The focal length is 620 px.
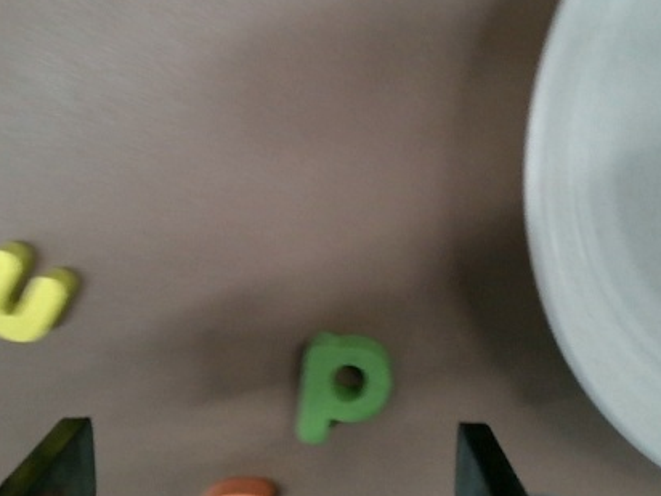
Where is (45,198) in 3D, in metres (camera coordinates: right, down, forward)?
(-0.078, -0.014, 0.168)

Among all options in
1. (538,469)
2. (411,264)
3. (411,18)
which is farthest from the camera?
(538,469)

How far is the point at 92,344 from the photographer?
182mm

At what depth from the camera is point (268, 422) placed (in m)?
0.189

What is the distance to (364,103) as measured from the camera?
158 millimetres

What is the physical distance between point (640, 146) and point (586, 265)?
0.033 meters

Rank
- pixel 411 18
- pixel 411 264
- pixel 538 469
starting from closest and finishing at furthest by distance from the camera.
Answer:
pixel 411 18 < pixel 411 264 < pixel 538 469

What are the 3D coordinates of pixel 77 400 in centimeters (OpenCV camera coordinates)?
(-7.6, 4.6, 18.8)

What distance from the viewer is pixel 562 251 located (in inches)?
5.84

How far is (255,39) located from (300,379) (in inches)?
3.80

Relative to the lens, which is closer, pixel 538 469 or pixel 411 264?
pixel 411 264

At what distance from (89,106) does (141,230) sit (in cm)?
3.6

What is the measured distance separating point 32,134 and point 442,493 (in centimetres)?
15.9

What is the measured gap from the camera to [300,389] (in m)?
0.185

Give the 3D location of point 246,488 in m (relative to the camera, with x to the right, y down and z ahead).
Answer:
(-0.026, 0.073, 0.193)

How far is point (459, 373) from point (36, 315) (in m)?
0.120

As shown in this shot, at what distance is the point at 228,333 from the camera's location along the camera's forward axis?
0.180 meters

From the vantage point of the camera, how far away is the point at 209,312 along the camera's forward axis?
17.8 centimetres

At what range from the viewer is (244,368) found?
184 mm

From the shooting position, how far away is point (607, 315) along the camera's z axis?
16.0 cm

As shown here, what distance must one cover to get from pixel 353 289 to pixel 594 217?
0.066 metres

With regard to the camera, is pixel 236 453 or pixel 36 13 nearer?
pixel 36 13
